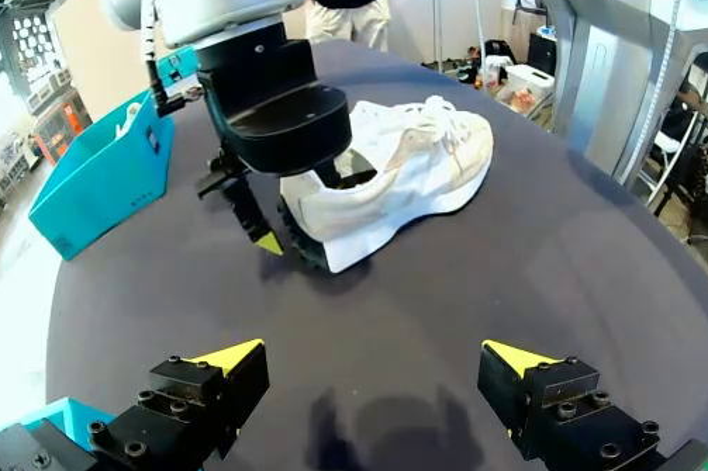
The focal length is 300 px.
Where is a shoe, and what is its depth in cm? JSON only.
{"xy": [425, 155], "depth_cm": 28.1}
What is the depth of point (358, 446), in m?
0.192
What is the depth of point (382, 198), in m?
0.270
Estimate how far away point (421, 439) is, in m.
0.192
